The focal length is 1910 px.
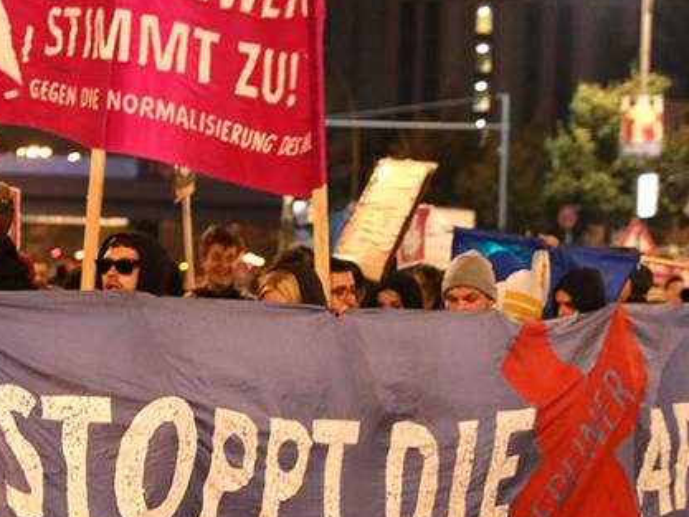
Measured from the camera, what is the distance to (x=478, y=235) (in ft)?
44.4

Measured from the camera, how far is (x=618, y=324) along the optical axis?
7.98 metres

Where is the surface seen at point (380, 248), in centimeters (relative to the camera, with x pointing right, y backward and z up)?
(22, -1179, 6)

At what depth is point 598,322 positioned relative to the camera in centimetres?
786

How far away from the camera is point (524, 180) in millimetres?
70936

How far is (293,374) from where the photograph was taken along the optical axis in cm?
645

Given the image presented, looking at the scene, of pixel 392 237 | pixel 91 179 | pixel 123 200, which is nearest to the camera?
pixel 91 179

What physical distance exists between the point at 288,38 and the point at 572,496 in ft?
7.27

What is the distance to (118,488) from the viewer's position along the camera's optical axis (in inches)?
234

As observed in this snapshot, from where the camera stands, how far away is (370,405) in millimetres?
6705

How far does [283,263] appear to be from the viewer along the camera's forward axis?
27.9ft

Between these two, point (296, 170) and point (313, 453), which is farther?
point (296, 170)

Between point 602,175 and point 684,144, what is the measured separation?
4559mm

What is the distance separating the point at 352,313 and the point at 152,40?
1.82 metres

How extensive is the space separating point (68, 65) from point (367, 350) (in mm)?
2012

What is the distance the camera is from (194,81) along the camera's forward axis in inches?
311

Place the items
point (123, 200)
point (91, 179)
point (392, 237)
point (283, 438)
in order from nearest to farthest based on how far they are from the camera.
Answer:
point (283, 438), point (91, 179), point (392, 237), point (123, 200)

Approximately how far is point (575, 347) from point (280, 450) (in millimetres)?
1752

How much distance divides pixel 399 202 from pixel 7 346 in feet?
20.6

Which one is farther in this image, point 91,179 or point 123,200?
point 123,200

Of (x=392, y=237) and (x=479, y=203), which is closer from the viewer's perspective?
(x=392, y=237)

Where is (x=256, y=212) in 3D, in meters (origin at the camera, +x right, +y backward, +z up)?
(-2.97, -64.76, 1.57)

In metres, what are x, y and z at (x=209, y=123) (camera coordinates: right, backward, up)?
(-0.57, -7.96, 0.57)
